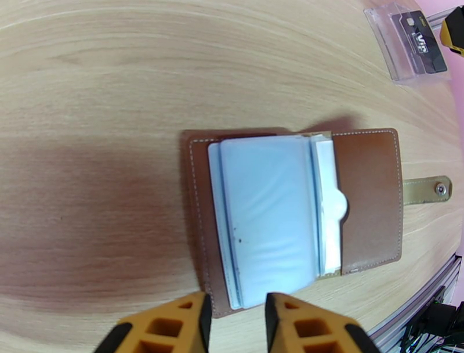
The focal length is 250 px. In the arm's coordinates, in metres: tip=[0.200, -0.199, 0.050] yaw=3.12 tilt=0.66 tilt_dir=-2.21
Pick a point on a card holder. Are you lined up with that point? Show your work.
Card holder: pixel (371, 203)
Where the gripper would land if it went straight down: (210, 275)
Gap right in the image ≈ 0.111 m
Gap up in the image ≈ 0.036 m
Image right, in the arm's axes = (cos(yaw), sin(yaw)) = (cos(3.12), sin(3.12)) = (-1.000, 0.022)
Image up, in the arm's axes = (-sin(yaw), cos(yaw)) = (-0.022, -1.000)
Move = gap right × image right + gap up × image up = 0.111 × (-1.000, 0.022) + 0.036 × (-0.022, -1.000) = (-0.112, -0.034) m
Target = tip + move = (0.200, -0.199) + (-0.112, -0.034) = (0.088, -0.233) m
Length of the move = √((-0.112)² + (-0.034)²) = 0.117 m
Lined up (within 0.02 m)? 0.117 ≥ 0.02, so no
